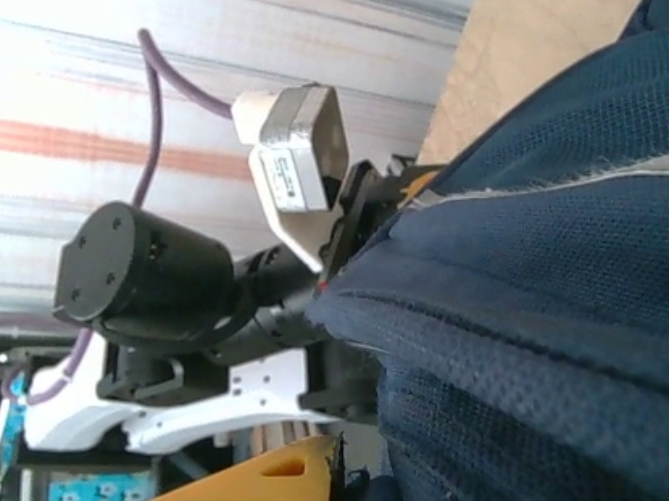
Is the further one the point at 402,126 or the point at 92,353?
the point at 402,126

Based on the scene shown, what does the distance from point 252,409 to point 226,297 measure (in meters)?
0.192

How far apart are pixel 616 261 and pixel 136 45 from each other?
64.5 centimetres

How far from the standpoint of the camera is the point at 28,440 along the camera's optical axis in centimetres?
52.7

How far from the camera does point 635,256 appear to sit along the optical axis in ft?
0.238

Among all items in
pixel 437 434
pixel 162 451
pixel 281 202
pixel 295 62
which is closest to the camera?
pixel 437 434

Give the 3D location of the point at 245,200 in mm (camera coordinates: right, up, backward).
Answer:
(-106, 61, -775)

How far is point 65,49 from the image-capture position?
0.629 m

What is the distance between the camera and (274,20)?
0.651 metres

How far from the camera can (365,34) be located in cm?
67.7

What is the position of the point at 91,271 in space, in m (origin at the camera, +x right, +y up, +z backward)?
(-0.113, -0.010, -0.302)

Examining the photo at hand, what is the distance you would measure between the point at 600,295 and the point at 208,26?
2.079ft

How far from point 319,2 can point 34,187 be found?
0.369 metres

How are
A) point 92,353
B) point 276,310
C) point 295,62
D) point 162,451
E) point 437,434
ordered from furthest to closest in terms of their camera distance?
point 295,62, point 162,451, point 92,353, point 276,310, point 437,434

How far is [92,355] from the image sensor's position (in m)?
0.446

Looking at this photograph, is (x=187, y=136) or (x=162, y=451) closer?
(x=162, y=451)

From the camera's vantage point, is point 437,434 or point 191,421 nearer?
point 437,434

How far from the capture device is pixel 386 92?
0.723m

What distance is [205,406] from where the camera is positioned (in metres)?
0.496

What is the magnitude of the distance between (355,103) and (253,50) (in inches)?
5.13

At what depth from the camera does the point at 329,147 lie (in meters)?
0.268

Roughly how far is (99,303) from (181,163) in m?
0.462

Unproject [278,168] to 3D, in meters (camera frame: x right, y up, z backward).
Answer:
(-0.022, 0.033, -0.258)
